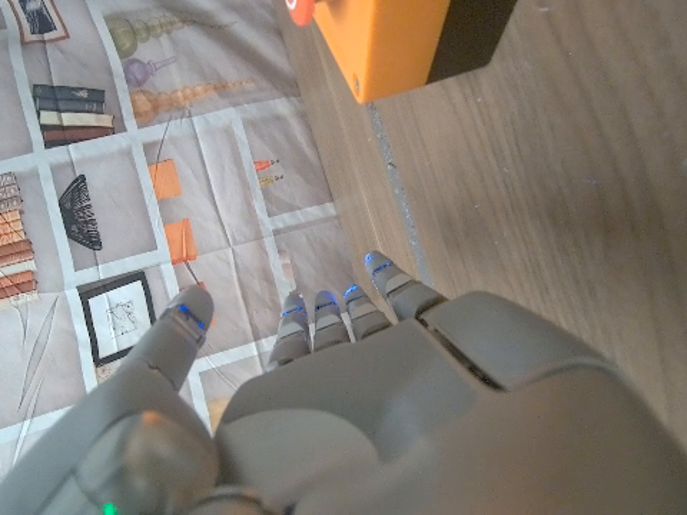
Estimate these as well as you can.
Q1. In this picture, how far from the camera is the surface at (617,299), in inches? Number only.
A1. 5.2

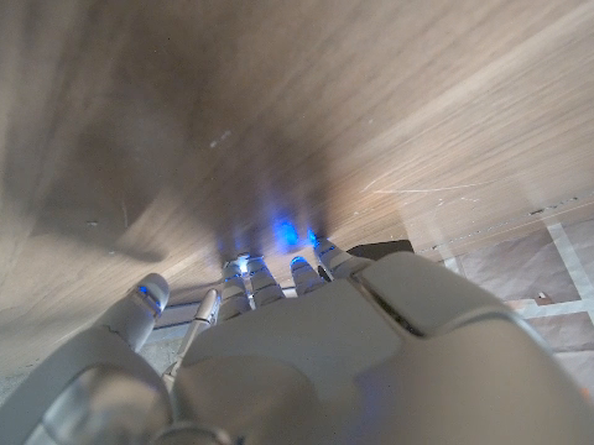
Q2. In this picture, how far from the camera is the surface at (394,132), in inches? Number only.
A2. 4.1

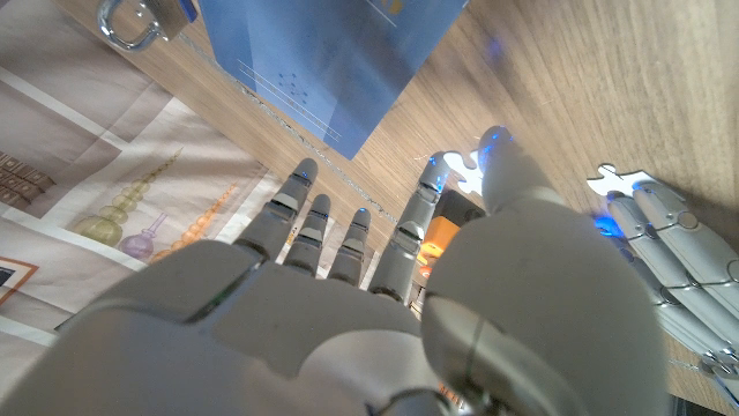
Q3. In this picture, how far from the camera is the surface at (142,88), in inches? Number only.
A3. 19.1

